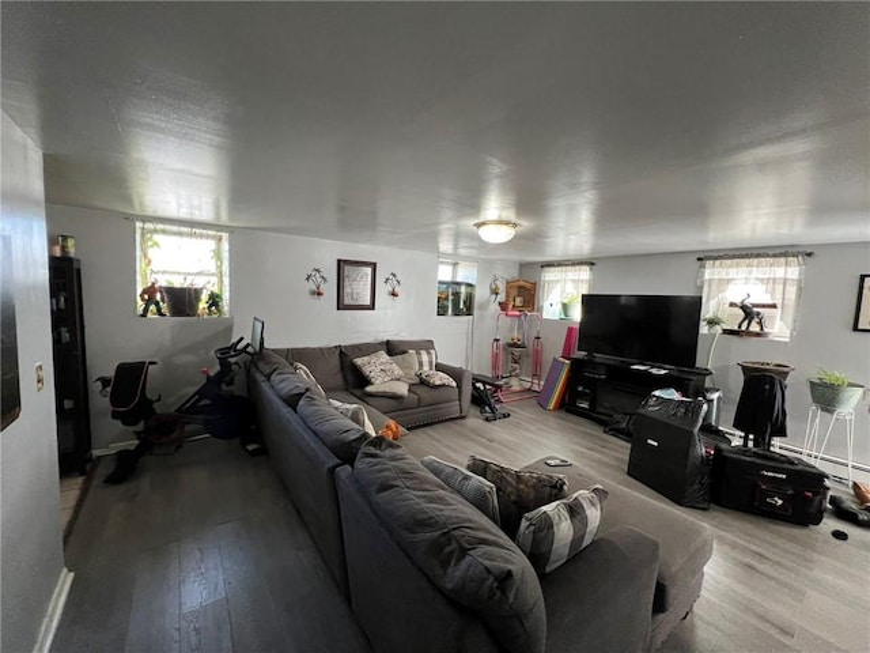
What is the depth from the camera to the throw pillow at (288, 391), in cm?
261.5
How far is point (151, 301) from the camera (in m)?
3.37
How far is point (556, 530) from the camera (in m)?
1.20
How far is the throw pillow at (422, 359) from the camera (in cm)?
470.3
